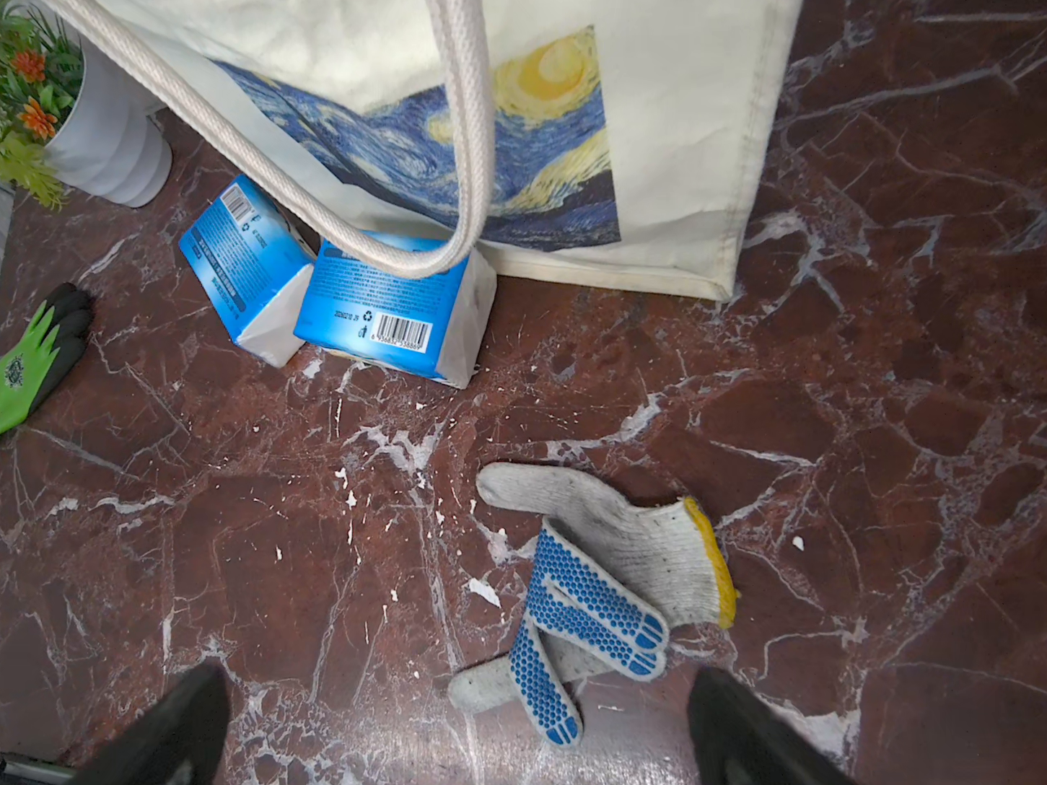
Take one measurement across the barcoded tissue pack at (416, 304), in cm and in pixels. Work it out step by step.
Actual size ≈ 14.1 cm
Opposite edges: (312, 273), (485, 325)
Size in the image = sqrt((485 - 312)^2 + (325 - 273)^2) = 181 px
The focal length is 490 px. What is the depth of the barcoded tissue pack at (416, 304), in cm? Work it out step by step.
Depth = focal length * actual size / size in the image = 490 * 14.1 / 181 = 38.2 cm
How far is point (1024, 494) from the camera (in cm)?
26.4
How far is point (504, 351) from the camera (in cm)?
39.1
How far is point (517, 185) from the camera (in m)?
0.248
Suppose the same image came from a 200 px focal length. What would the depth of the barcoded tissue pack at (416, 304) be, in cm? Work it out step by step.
Depth = focal length * actual size / size in the image = 200 * 14.1 / 181 = 15.6 cm
